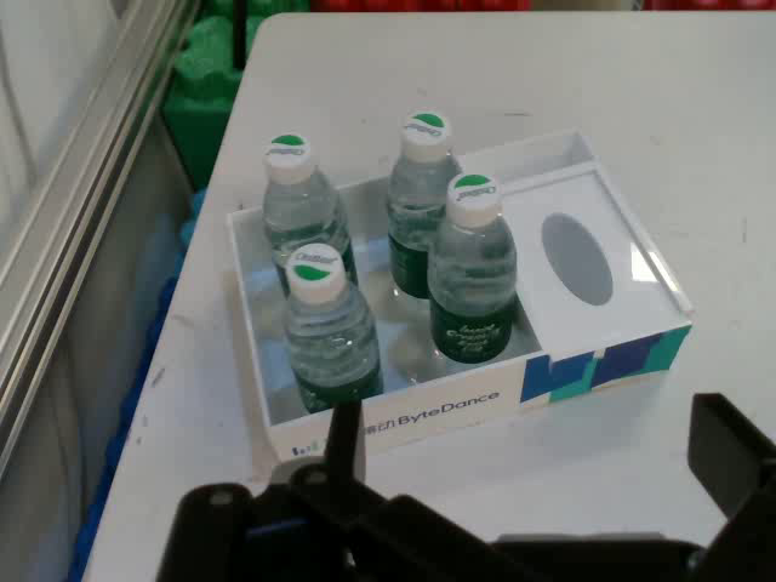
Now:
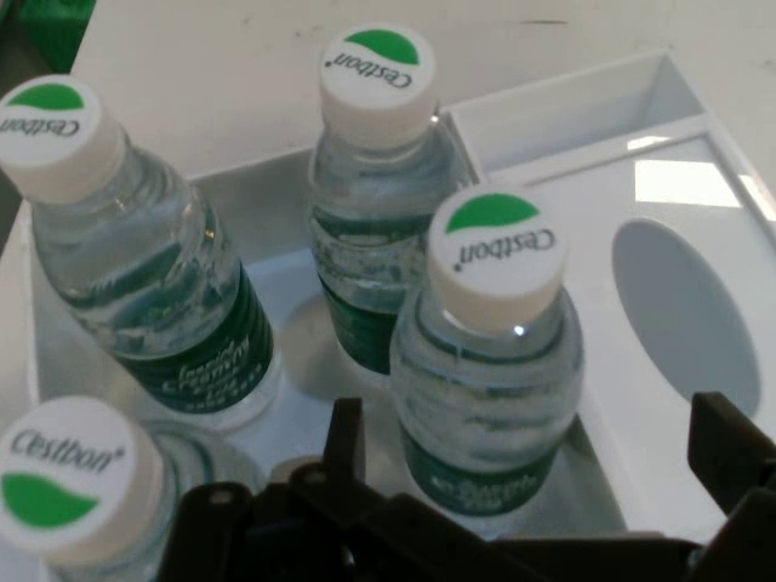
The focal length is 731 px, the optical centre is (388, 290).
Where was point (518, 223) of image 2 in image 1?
[482, 184]
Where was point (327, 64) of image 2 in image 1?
[405, 127]
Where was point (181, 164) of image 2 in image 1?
hidden
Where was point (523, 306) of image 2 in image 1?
[484, 214]
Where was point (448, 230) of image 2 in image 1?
[455, 187]
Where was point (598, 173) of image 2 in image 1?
[537, 191]
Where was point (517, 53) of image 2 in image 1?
[500, 132]
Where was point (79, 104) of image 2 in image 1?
[302, 143]
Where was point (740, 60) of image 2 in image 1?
[637, 136]
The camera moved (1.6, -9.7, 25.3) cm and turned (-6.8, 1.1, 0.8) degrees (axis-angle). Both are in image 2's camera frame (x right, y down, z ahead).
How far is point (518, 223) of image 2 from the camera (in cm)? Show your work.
Same point in image 1: (482, 184)
Lens distortion: small
With the camera's turn undone = (482, 184) rotated by (6.8, -1.1, -0.8) degrees = (468, 93)
Shift in y = 93 - 223 = -130 px
Pixels from centre = 93 - 290 = -197 px
Depth = (focal length × move down - pixels from centre × move ahead) / shift = (731 × (-9.7) - (-197) × 25.3) / (-130) = (-7090.7 - (-4984.1)) / (-130) = -2106.6 / (-130) = 16.2 cm
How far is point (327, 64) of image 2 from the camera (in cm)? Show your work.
Same point in image 1: (405, 127)
Lens distortion: small
With the camera's turn undone = (405, 127) rotated by (6.8, -1.1, -0.8) degrees = (388, 33)
Shift in x = 388 - 327 = 61 px
Pixels from centre = 388 - 388 = 0 px
Depth = (focal length × move right - pixels from centre × move ahead) / shift = (731 × 1.6 - 0 × 25.3) / 61 = (1169.6 - 0) / 61 = 1169.6 / 61 = 19.2 cm
